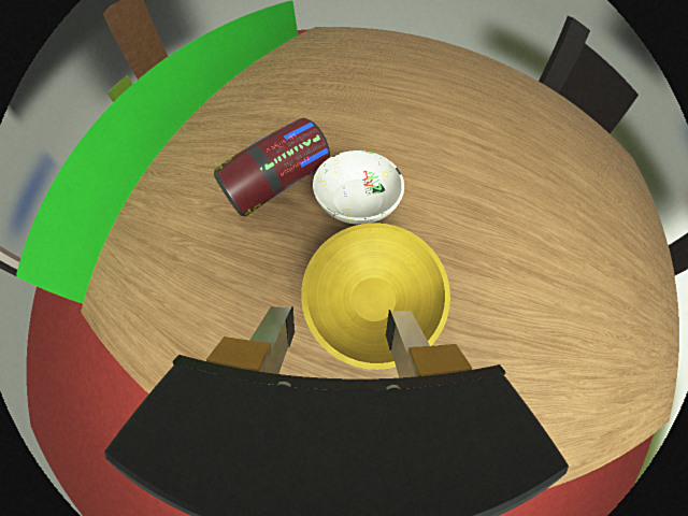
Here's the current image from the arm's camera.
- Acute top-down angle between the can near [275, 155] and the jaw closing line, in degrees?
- Approx. 40°.
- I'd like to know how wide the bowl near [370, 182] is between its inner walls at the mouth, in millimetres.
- Approx. 88 mm.
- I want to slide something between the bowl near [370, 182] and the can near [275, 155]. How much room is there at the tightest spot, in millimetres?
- Approx. 5 mm.
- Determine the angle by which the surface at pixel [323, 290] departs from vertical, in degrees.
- Approx. 46°.
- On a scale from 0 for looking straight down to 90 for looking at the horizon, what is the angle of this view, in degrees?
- Approx. 21°.
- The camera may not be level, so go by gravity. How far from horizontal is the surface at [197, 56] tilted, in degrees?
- Approx. 90°.
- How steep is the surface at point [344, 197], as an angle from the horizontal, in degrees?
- Approx. 0°.
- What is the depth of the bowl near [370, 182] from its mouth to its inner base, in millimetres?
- Approx. 29 mm.
